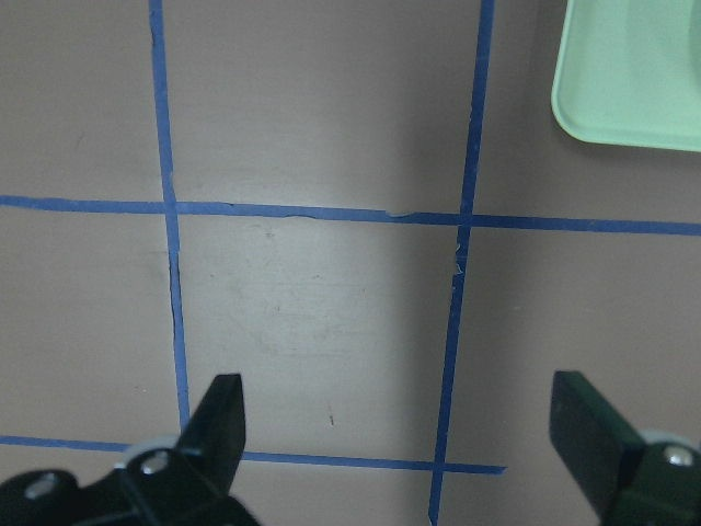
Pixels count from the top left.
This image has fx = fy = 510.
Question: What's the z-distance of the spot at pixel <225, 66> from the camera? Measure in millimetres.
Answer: 385 millimetres

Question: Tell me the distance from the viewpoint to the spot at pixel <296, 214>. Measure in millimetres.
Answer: 415 millimetres

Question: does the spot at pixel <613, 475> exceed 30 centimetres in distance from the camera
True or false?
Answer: False

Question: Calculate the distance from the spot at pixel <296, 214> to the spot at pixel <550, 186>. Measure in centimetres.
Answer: 20.2 centimetres

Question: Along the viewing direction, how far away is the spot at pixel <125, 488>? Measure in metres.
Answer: 0.092 metres

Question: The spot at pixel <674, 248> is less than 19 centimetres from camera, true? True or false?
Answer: False

